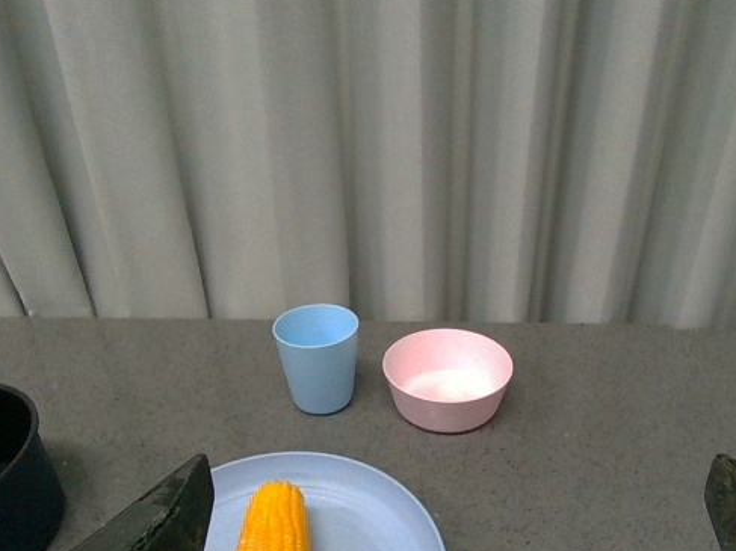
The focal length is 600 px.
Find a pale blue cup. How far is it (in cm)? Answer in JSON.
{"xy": [328, 357], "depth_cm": 52.3}
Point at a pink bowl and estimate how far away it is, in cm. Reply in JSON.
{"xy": [449, 373], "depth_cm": 61.3}
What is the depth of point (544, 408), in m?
0.567
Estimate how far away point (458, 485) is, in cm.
48.3
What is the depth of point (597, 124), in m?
0.616
